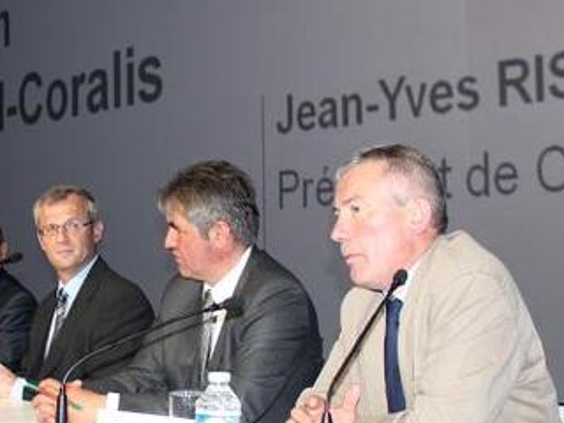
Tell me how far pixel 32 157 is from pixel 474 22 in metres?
2.70

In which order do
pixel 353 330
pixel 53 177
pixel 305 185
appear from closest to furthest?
1. pixel 353 330
2. pixel 305 185
3. pixel 53 177

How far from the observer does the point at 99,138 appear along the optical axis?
521cm

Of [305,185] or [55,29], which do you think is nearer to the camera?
[305,185]

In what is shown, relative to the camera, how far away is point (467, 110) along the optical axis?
12.4 feet

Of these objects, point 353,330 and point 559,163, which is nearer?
point 353,330

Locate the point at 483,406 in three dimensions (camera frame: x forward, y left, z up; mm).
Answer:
(1765, -331, -322)

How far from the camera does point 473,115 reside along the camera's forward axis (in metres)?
3.78

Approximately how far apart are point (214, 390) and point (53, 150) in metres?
4.28

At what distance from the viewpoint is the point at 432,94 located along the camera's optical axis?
3890mm

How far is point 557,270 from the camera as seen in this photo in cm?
361

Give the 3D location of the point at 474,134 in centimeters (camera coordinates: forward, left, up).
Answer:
(377, -67, 27)

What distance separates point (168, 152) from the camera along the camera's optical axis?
4.86 meters

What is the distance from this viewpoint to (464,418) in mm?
1739

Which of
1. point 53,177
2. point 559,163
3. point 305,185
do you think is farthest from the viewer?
point 53,177

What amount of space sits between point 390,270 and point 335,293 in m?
2.24

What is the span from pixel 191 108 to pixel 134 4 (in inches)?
27.1

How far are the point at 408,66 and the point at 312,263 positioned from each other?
0.85 meters

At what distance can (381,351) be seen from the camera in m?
2.01

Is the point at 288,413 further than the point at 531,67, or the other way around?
the point at 531,67

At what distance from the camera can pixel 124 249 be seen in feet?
16.6

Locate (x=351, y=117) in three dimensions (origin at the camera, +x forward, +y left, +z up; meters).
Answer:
(4.12, -0.26, 0.36)

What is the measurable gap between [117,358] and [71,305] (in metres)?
0.25
